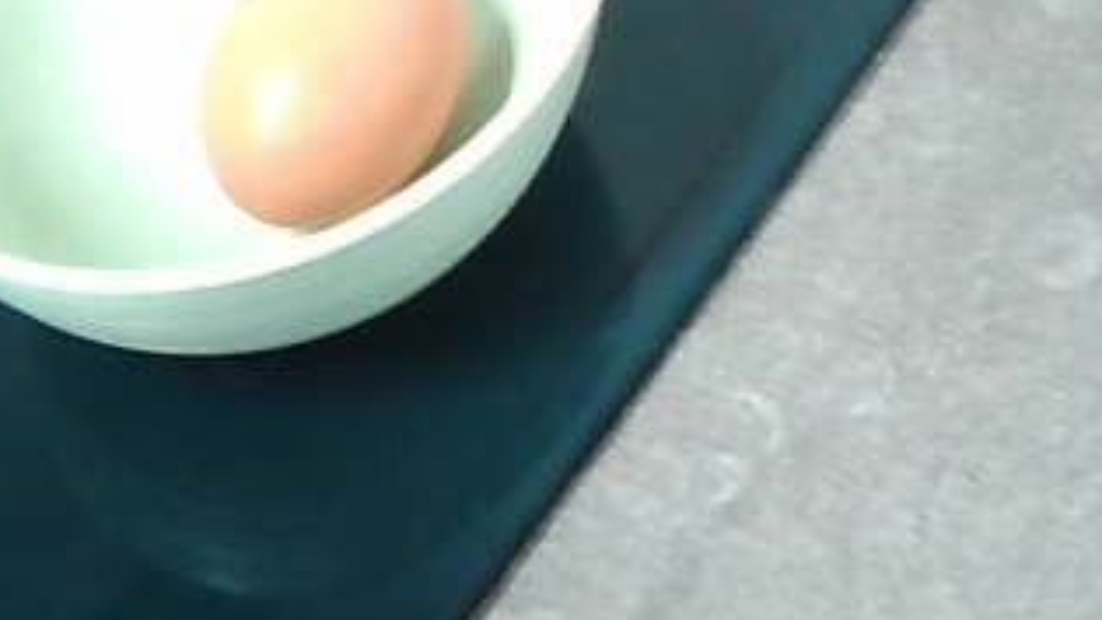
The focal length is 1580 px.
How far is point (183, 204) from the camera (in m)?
0.300
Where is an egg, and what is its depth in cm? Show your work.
Pixel: (341, 50)
Edges: (225, 19), (441, 128)
Size in the image = √((441 − 225)² + (128 − 19)²) = 242 px
Physical size ≈ 4.1 cm
Depth = focal length × physical size ÷ size in the image = 1580 × 4.1 ÷ 242 = 26.8 cm
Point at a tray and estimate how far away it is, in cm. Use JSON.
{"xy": [117, 600], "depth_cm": 27.1}
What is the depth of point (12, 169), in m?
0.287
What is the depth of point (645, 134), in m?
0.294
